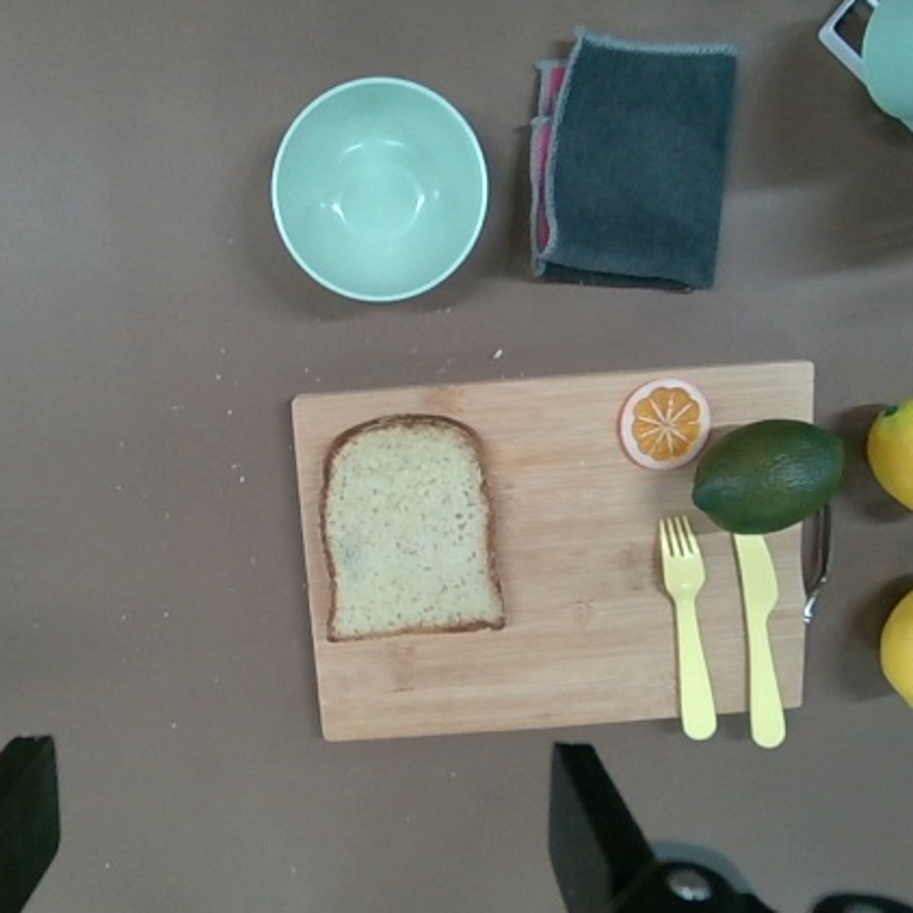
distance from camera to the wooden cutting board at (580, 654)? Reply in plain English. Approximately 560 mm.
Specify the displacement of the fingertips to the orange slice at (667, 420), resolved along the gripper's left-right, up-down and forward-back axes. Reply in plain English. Approximately 202 mm to the right, 41 mm up and 365 mm forward.
sideways offset the fork at (686, 574) vs gripper
Reply in plain English. From here, 220 mm to the right.
Horizontal alignment with the wooden cutting board at (580, 654) requires moving which way, left or right? Reply in plain English. Right, no doubt.
